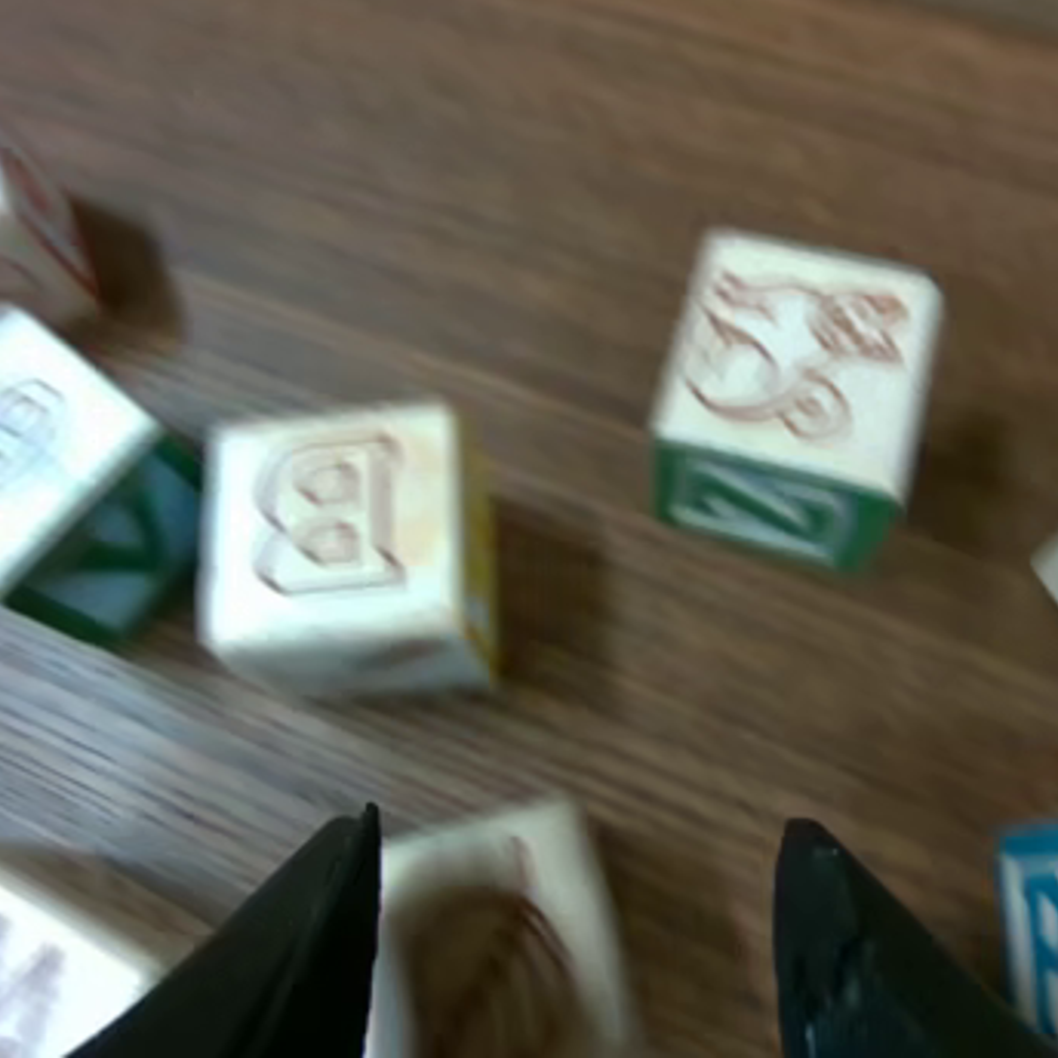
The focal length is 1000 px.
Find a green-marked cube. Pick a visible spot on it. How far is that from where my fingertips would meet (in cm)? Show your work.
Where the fingertips would meet: at (575, 868), depth ≈ 9.5 cm
Green-marked cube: at (795, 379), depth ≈ 12.1 cm
Forward = object depth − fingertip depth = 12.1 − 9.5 = 2.6 cm
Right of the fingertips ≈ 2.7 cm
Down from the fingertips ≈ -5.0 cm
Distance = √(forward² + right² + down²) = √(2.6² + 2.7² + (-5.0)²) = 6.2 cm
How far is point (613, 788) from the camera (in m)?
0.134
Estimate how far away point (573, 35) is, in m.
0.185
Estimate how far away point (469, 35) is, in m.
0.187
